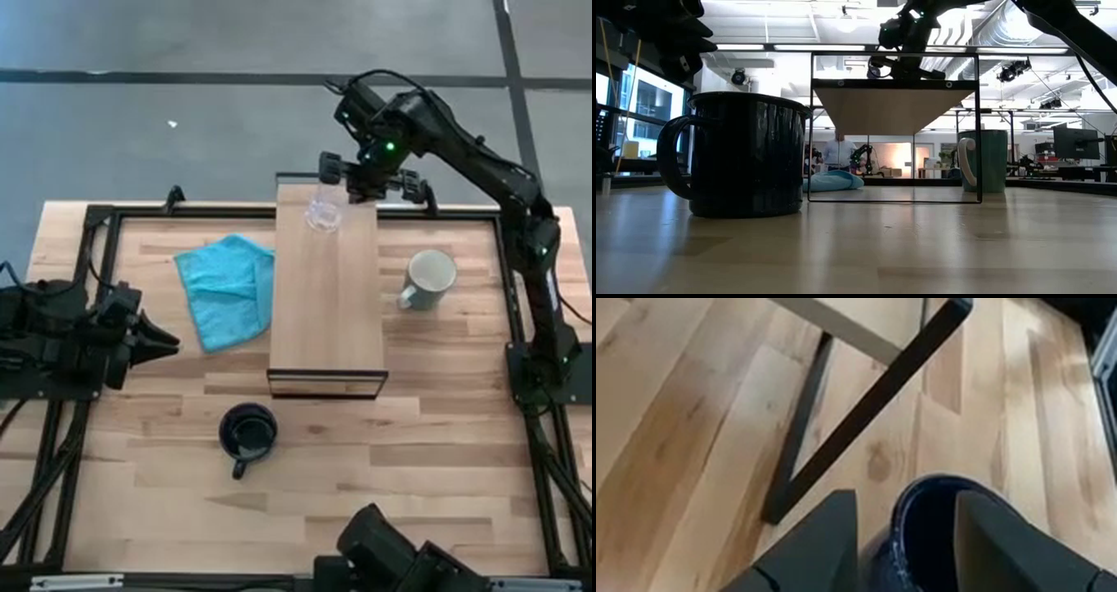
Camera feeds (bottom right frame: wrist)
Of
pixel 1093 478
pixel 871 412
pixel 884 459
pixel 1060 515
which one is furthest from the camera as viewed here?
pixel 1093 478

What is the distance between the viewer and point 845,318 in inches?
9.98

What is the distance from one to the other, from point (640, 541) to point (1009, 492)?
0.966 ft

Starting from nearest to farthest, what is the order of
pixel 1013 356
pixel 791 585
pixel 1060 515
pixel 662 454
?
pixel 791 585 → pixel 662 454 → pixel 1060 515 → pixel 1013 356

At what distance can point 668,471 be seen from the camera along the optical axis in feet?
1.115

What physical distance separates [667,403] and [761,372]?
0.079m

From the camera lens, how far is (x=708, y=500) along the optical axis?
0.342 meters

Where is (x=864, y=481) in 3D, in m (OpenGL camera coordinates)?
(0.005, -0.024, -0.415)

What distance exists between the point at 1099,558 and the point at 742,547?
30.9cm

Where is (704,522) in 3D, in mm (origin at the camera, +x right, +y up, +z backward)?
(-81, -41, -333)

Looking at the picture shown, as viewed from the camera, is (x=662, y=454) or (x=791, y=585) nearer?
(x=791, y=585)

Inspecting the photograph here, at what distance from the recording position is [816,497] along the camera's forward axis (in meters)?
0.385

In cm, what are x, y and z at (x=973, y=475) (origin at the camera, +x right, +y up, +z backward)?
(9.2, -2.3, -48.0)

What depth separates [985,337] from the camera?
62.7 centimetres

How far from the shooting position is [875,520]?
0.400 meters

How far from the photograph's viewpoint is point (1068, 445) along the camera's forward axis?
58.3cm

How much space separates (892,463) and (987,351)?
0.746 feet

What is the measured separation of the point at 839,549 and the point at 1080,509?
49.0 centimetres

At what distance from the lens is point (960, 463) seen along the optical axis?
0.479m

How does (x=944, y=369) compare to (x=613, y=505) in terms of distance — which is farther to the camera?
(x=944, y=369)

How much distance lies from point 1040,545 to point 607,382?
0.322 meters

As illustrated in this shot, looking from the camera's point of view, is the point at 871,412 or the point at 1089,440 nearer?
the point at 871,412

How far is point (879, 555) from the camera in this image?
0.286 meters
